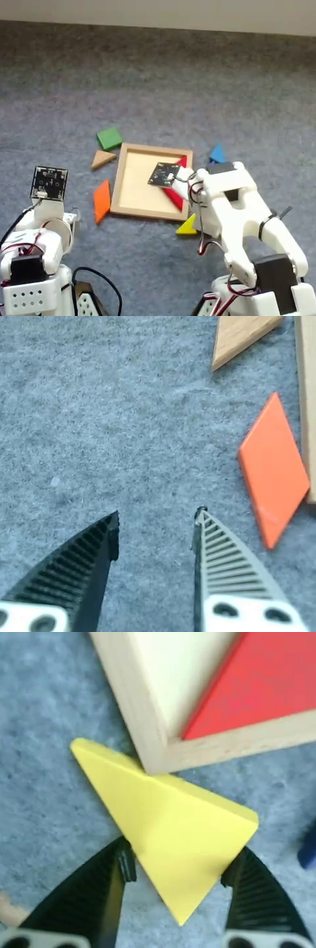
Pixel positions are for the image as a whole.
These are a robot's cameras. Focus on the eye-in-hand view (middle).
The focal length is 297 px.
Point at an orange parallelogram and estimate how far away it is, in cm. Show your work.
Location: (272, 471)
Edge pixels: (245, 479), (302, 461)
Span in the image = √((302 - 245)² + (479 - 461)²) = 60 px
Actual span ≈ 2.6 cm
Depth = focal length · actual span / span in the image = 297 · 2.6 / 60 = 12.9 cm
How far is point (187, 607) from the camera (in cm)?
13.6
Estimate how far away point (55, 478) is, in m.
0.162
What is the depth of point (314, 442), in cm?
13.7
